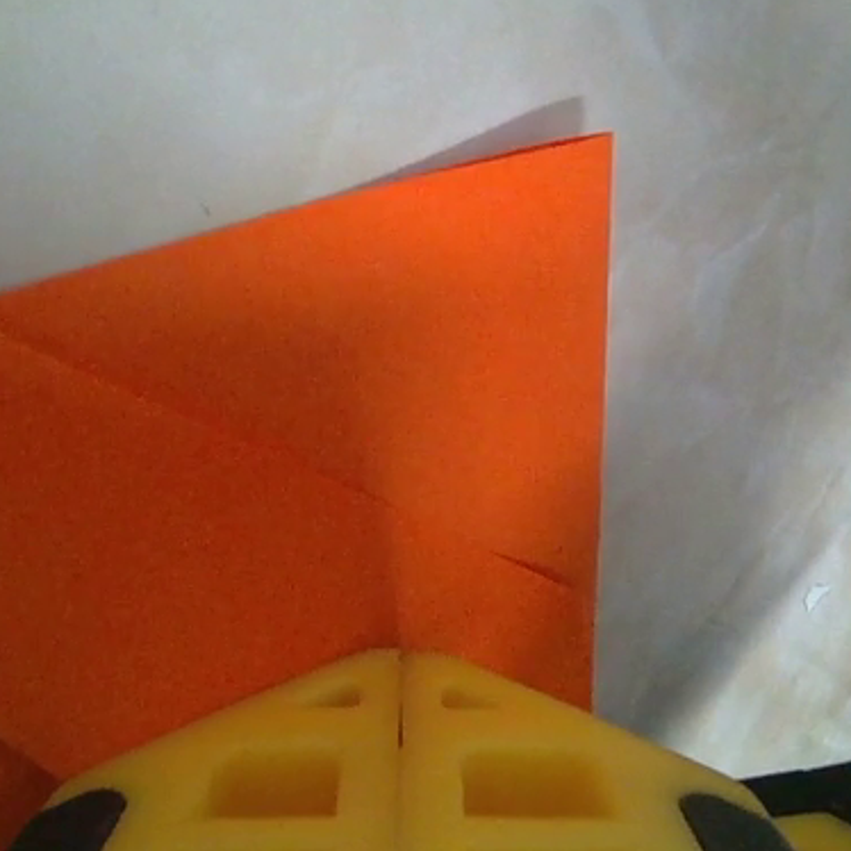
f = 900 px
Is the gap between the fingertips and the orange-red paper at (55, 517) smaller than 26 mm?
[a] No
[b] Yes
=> [a] No
